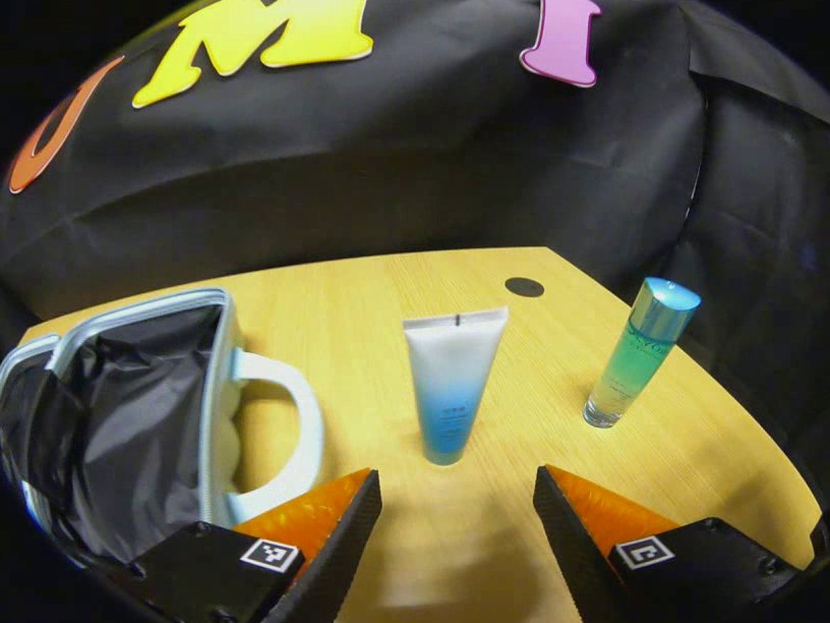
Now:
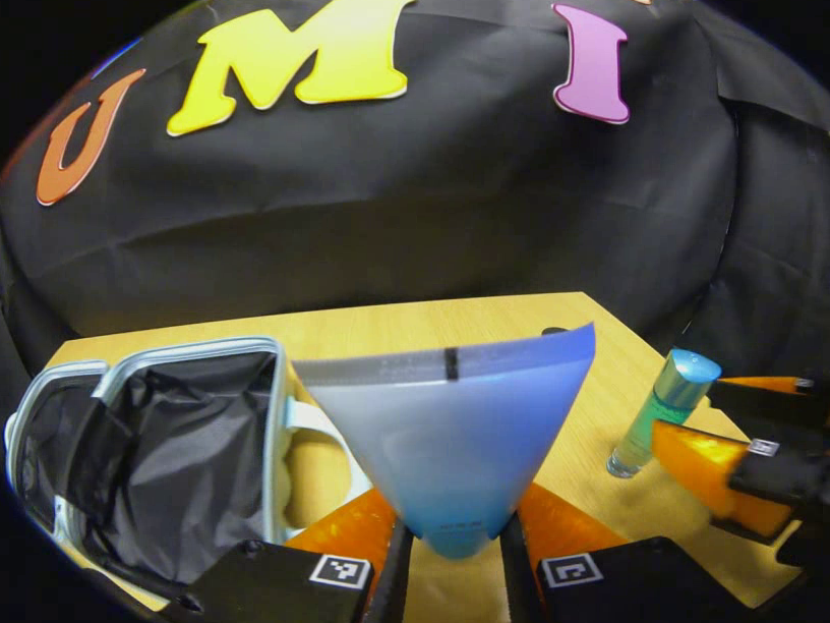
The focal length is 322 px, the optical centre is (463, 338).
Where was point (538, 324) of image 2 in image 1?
[501, 275]
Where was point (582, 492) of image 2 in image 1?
[561, 445]
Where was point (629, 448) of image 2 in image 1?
[605, 393]
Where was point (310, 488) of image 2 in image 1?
[261, 450]
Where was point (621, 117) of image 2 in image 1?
[588, 81]
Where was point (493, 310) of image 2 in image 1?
[454, 265]
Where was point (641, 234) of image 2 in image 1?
[606, 193]
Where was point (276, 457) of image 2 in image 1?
[220, 416]
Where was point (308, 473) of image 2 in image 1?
[259, 434]
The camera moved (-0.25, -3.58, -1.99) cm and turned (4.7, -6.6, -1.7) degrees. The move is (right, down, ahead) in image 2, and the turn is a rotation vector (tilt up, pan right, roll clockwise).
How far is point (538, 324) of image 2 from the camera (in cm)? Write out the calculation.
In image 1: (501, 275)
Lens distortion: too large to triangulate
Depth ≈ 47.0 cm
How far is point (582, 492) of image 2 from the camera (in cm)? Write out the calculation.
In image 1: (561, 445)
Lens distortion: too large to triangulate
Depth ≈ 24.3 cm
